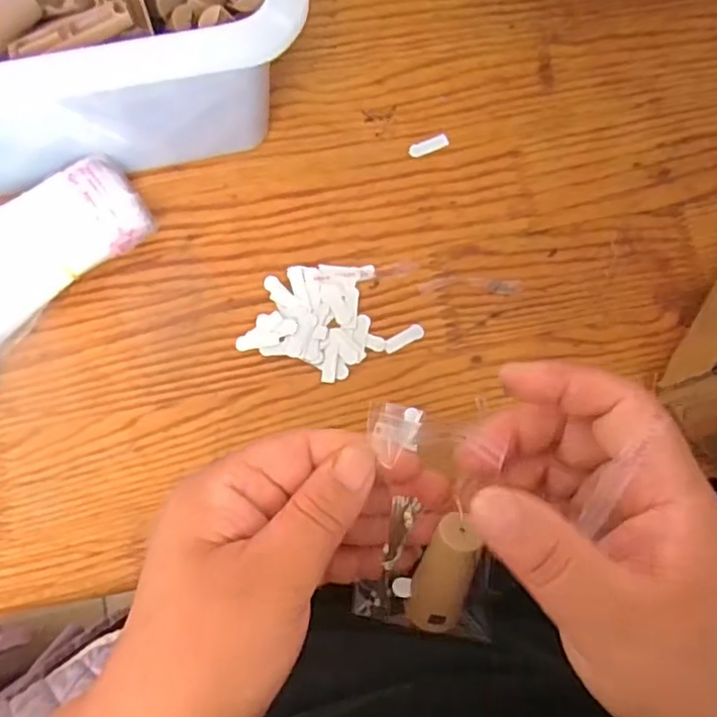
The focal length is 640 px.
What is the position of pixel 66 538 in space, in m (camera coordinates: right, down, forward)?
(-0.144, 0.089, 0.315)

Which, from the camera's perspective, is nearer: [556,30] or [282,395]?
[282,395]

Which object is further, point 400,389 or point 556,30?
point 556,30

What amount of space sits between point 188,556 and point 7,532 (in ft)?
0.559

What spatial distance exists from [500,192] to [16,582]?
1.039 feet

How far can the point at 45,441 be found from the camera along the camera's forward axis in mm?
326

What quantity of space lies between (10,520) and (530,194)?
1.040ft

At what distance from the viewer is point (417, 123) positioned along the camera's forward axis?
0.359m

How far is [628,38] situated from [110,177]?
301mm

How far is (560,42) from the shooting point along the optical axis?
1.205ft

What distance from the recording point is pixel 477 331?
1.106 ft

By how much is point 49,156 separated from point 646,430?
0.992 feet

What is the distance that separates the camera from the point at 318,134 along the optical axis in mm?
355

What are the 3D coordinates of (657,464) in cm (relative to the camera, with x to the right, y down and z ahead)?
(9.1, 3.2, 19.5)

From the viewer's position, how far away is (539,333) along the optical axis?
1.102 ft

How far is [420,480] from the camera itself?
0.768ft

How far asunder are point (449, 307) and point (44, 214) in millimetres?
214

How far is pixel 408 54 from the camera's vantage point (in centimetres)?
36.6

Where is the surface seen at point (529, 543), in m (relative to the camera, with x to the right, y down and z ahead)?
(0.050, 0.054, 0.185)

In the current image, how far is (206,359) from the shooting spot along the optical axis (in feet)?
1.099
